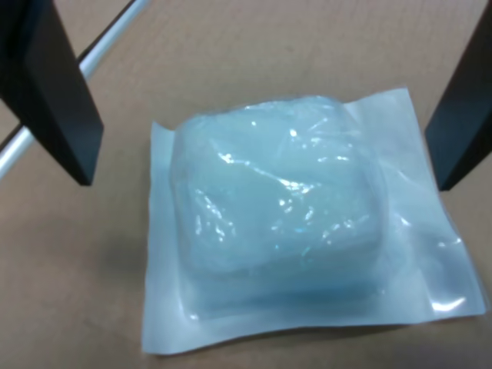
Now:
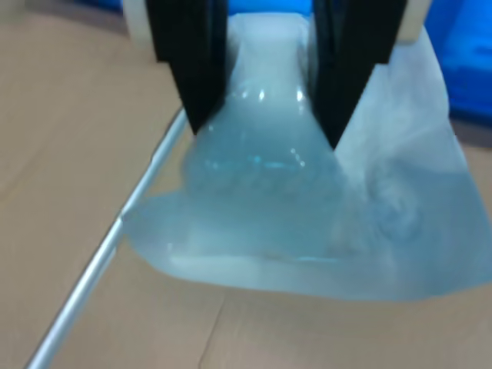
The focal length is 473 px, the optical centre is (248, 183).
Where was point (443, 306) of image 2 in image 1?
out of view
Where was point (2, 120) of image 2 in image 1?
out of view
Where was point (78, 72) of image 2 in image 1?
out of view
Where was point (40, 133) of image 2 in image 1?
out of view
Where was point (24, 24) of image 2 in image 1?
out of view
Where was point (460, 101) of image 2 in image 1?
out of view
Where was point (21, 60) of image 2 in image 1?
out of view
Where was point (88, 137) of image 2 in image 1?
out of view
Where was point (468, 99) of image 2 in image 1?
out of view
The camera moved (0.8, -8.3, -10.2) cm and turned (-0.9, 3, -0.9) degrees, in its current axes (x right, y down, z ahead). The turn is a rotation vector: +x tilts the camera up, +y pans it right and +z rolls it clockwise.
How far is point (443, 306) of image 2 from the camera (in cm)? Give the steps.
In image 1: out of view, so can't triangulate
Depth by eye ≈ 26.1 cm
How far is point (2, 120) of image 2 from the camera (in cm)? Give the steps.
In image 1: out of view, so can't triangulate
Depth by eye ≈ 33.2 cm
